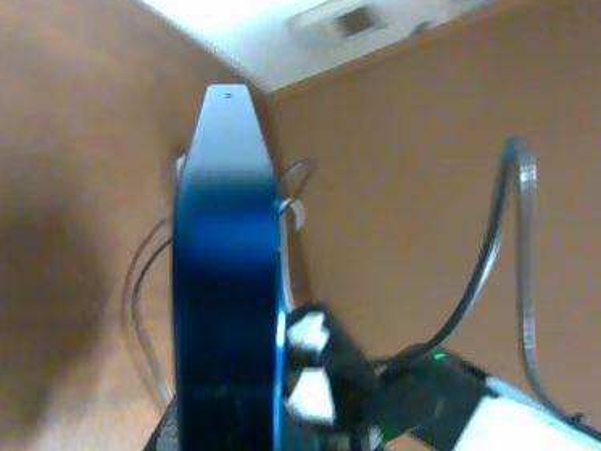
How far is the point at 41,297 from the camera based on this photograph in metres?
0.380

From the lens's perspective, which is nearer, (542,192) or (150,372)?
(150,372)

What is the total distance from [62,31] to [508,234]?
717 millimetres

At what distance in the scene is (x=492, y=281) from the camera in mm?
892

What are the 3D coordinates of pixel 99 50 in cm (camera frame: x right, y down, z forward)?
(-21.5, -18.7, 53.6)

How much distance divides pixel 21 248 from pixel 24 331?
0.204 ft

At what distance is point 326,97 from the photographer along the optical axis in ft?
3.358

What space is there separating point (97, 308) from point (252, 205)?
0.423m

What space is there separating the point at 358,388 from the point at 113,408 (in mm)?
205

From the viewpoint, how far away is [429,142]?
0.944 meters

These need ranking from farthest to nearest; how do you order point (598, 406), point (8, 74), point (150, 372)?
point (598, 406) → point (150, 372) → point (8, 74)

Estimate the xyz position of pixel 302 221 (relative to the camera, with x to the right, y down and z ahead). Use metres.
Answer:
(-0.001, -0.008, 1.013)

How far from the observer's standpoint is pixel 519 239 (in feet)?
2.798

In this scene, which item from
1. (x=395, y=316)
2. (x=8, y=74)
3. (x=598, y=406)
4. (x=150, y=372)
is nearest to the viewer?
(x=8, y=74)

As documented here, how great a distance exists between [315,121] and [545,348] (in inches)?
21.64

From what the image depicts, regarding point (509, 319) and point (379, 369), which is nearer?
point (379, 369)

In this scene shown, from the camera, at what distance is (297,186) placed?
3.347ft

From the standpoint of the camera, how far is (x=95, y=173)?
1.574 feet

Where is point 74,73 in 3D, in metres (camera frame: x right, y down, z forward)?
(-0.221, -0.149, 0.488)

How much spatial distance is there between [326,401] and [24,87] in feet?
1.146

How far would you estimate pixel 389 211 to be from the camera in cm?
95.9

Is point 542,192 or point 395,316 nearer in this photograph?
point 542,192

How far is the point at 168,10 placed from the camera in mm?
698
